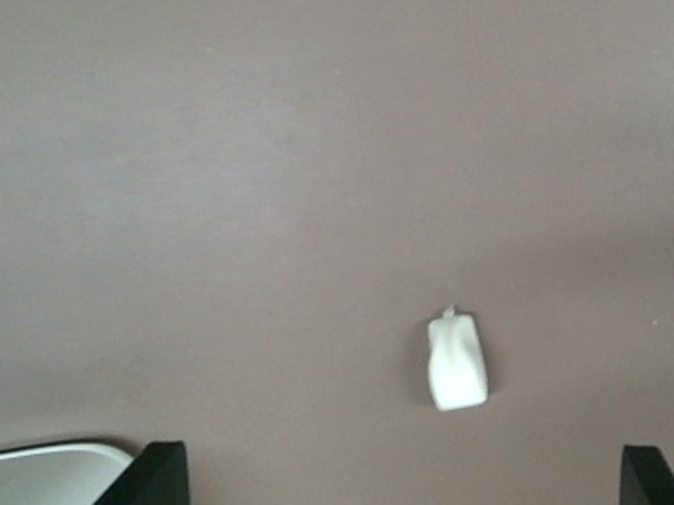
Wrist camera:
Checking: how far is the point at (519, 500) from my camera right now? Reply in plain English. Somewhere near 0.531 m.
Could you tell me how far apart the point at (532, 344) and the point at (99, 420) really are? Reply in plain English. Straight line: 0.316 m.
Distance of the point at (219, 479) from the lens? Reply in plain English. Depth: 0.560 m.
